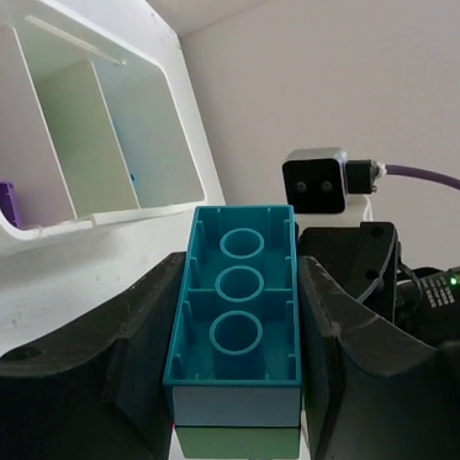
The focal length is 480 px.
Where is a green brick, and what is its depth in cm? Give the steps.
Position in the image: (200, 442)
Edges: (180, 443), (299, 443)
Size in pixels = 299 - 180 = 119 px
Actual size: about 2.9 cm
Depth = focal length * actual size / size in pixels = 480 * 2.9 / 119 = 11.7 cm
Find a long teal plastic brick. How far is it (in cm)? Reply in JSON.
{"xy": [233, 359], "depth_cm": 10.9}
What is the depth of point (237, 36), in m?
0.920
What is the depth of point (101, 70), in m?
0.394
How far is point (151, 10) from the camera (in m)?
0.794
